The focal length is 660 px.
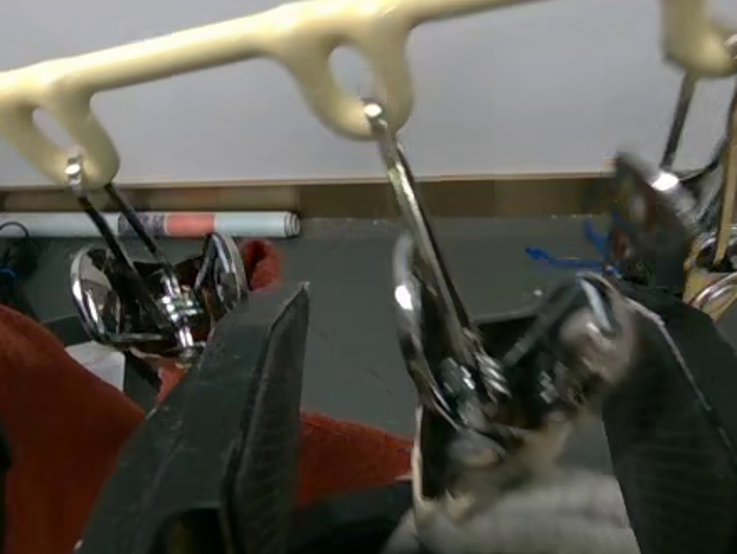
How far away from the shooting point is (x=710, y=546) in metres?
0.07

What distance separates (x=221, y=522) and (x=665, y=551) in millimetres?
50

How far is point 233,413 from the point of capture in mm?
70

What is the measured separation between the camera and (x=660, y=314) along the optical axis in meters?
0.08

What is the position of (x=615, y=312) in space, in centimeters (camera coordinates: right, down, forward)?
(3.2, 0.5, 8.5)

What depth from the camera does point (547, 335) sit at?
88mm

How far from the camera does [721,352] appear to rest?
0.07 meters

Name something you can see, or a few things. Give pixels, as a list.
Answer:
- metal clip (428, 335)

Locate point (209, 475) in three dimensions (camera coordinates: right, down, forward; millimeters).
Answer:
(-15, 19, 64)

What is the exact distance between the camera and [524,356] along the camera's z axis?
90mm

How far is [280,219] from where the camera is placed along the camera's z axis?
3.507 ft

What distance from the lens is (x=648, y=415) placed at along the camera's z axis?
7.9cm
